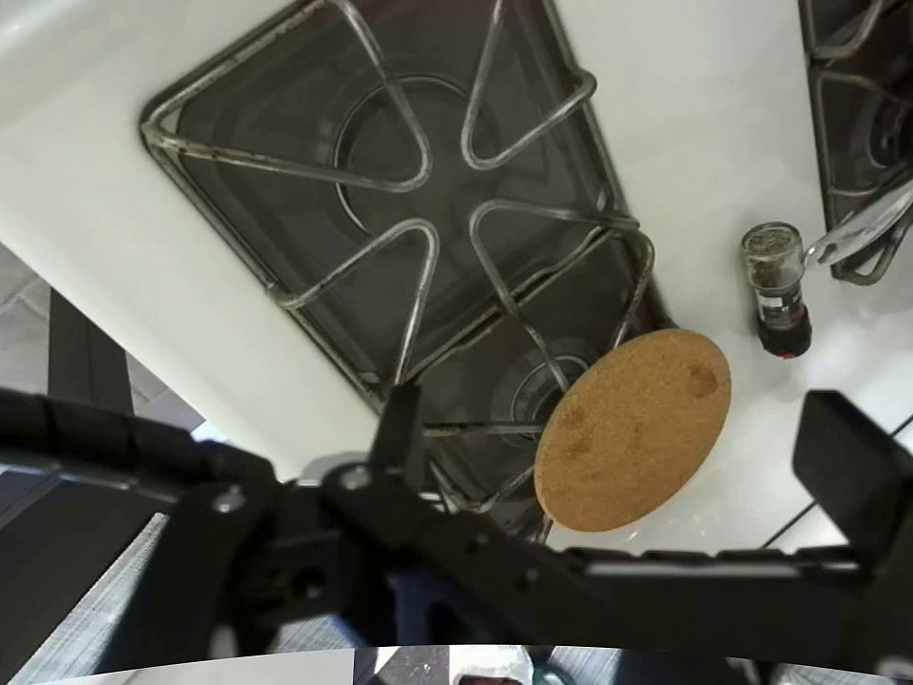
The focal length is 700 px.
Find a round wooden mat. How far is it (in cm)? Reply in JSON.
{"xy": [631, 434], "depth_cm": 52.3}
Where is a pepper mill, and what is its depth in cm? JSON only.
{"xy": [777, 285], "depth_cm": 54.1}
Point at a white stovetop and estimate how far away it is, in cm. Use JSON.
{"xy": [723, 114], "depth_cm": 48.3}
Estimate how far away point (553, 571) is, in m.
0.087
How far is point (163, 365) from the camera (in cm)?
39.7
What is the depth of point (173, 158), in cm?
35.1
